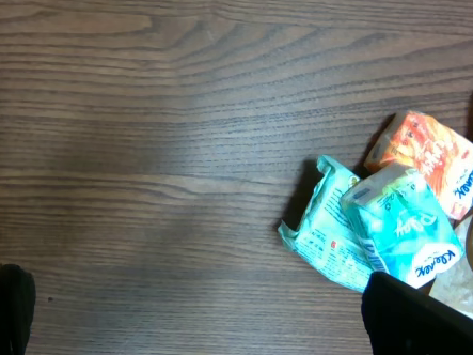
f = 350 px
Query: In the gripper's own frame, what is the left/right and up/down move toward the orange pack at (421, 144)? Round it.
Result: Right by 0.17 metres and down by 0.03 metres
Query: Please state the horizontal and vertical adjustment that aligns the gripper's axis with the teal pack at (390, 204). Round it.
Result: Right by 0.12 metres and down by 0.05 metres
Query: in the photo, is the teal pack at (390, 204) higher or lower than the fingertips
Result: Higher
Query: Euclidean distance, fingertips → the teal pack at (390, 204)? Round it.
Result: 0.18 metres
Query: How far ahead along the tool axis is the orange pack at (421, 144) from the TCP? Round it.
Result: 0.16 metres
